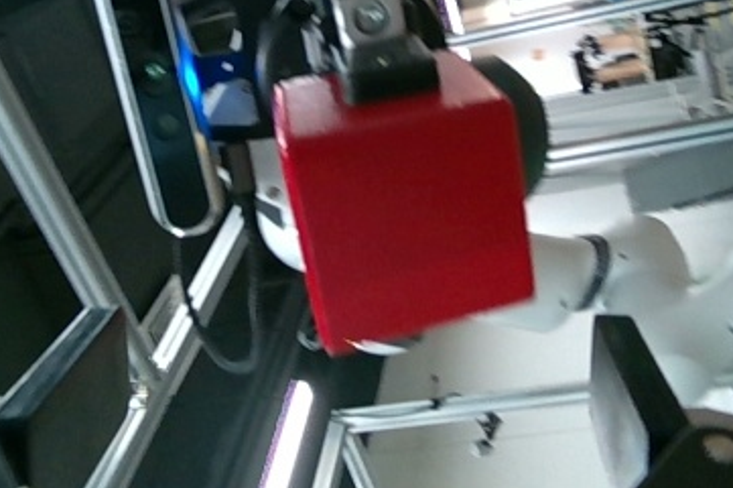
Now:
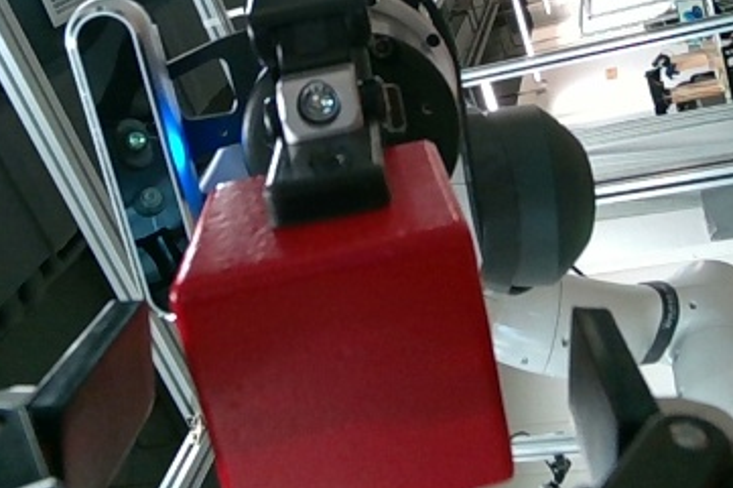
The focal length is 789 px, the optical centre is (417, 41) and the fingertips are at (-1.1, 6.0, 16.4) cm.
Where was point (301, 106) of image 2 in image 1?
[355, 18]
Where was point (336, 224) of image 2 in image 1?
[400, 101]
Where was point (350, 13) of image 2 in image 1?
out of view
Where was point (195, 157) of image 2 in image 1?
[204, 90]
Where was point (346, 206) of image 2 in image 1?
[406, 89]
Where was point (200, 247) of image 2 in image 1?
[290, 121]
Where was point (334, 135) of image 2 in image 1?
[384, 41]
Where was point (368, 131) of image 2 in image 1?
[410, 39]
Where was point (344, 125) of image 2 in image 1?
[392, 33]
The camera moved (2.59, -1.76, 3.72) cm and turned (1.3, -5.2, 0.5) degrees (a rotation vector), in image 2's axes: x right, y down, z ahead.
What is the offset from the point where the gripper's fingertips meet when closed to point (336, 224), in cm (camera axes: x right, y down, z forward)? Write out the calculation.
In image 1: (400, 101)
Lens distortion: small
Without the rotation = (400, 101) rotated by (-1.3, 5.2, -0.5) degrees = (472, 119)
Disparity in x = 472 − 336 = 136 px
Pixels from centre = 472 − 417 = 55 px
Depth = (focal length × move right − pixels from centre × move ahead) ÷ disparity = (789 × 2.59 − 55 × 3.72) ÷ 136 = (2043.51 − 204.6) ÷ 136 = 1838.91 ÷ 136 = 13.5 cm
Right of the camera = (x − centre x) × depth ÷ focal length = (336 − 417) × 13.5 ÷ 789 = -1.4 cm
Down from the camera = (y − centre y) × depth ÷ focal length = (224 − 41) × 13.5 ÷ 789 = 3.1 cm
From the fingertips = (right, down, depth) − fingertips = (-1.4, 3.1, 13.5) − (-1.1, 6.0, 16.4) = (-0.3, -2.9, -2.9) cm
If I closed now, would that point be between the fingertips? no
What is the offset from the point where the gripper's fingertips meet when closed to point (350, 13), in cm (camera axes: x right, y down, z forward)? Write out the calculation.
In image 1: out of view, so can't triangulate
Depth by eye ≈ 18.1 cm
Right of the camera = (x − centre x) × depth ÷ focal length = (350 − 417) × 18.1 ÷ 789 = -1.5 cm
Down from the camera = (y − centre y) × depth ÷ focal length = (13 − 41) × 18.1 ÷ 789 = -0.6 cm
From the fingertips = (right, down, depth) − fingertips = (-1.5, -0.6, 18.1) − (-1.1, 6.0, 16.4) = (-0.4, -6.6, 1.7) cm
If I closed now, would that point be between the fingertips? no
